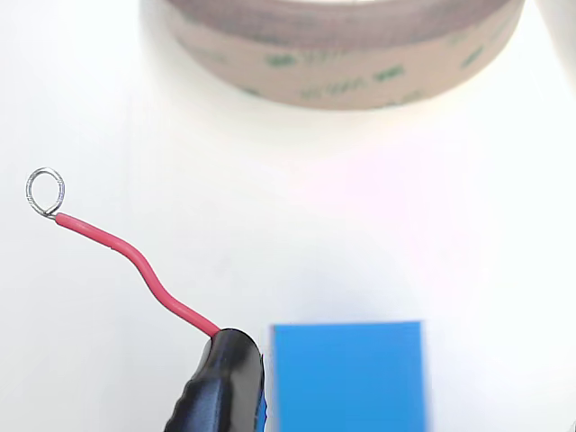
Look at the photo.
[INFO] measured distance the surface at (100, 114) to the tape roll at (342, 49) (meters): 0.13
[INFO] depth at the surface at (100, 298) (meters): 0.26
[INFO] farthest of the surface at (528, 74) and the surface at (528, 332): surface at (528, 74)
